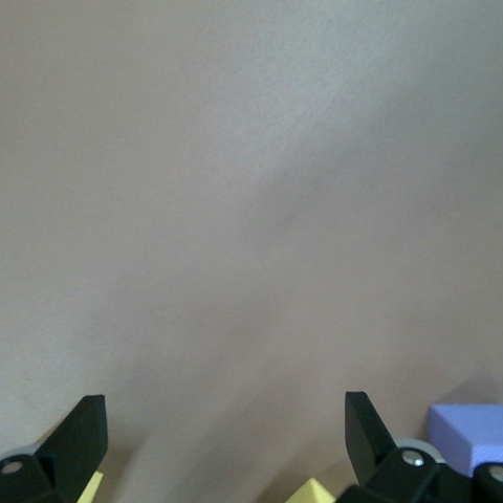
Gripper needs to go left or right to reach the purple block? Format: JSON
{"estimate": "right"}
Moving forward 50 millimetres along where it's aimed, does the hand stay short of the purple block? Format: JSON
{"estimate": true}
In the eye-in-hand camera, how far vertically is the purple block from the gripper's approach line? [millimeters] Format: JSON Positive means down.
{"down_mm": 78}
